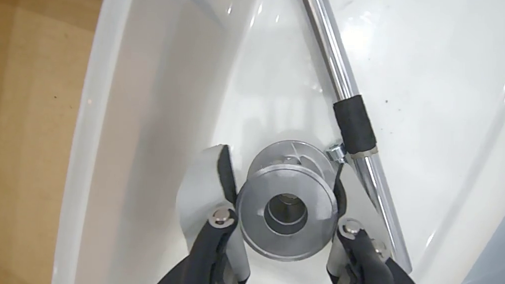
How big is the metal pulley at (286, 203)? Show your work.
True size ≈ 6.2 cm
Edges: (286, 140), (286, 260)
Size in the image = 260 - 140 = 120 px
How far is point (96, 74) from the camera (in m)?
0.080
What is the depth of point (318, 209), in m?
0.106
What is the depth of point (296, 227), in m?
0.110
